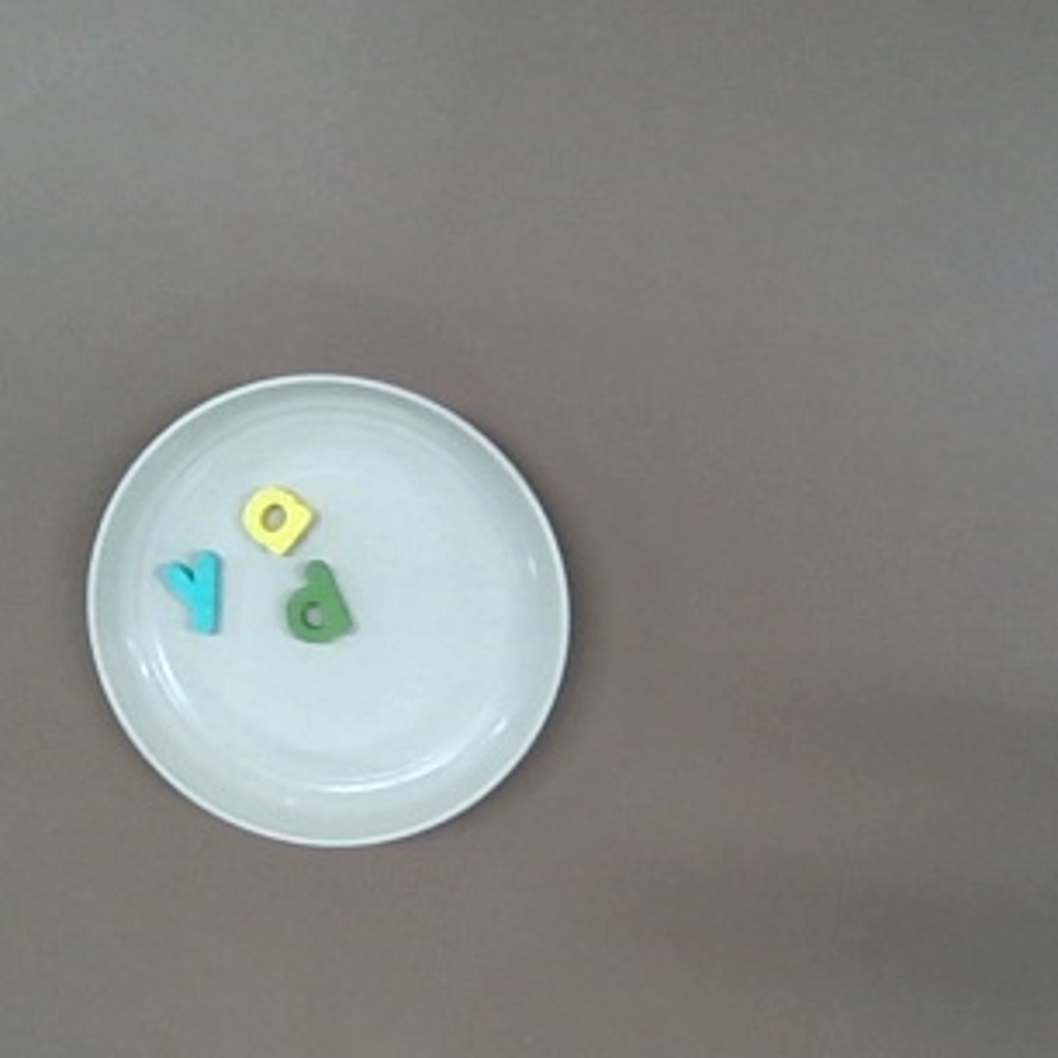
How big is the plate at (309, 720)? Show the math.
Physical size ≈ 19.9 cm
Opposite edges: (91, 611), (568, 611)
Apparent size = 568 − 91 = 477 px
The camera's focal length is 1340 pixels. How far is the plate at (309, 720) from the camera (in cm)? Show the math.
Depth = focal length × physical size / apparent size = 1340 × 19.9 / 477 = 55.9 cm
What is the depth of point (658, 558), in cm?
56.3
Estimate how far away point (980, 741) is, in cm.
57.6
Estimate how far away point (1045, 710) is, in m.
0.571
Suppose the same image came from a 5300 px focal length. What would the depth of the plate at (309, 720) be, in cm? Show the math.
Depth = focal length × physical size / apparent size = 5300 × 19.9 / 477 = 221.1 cm
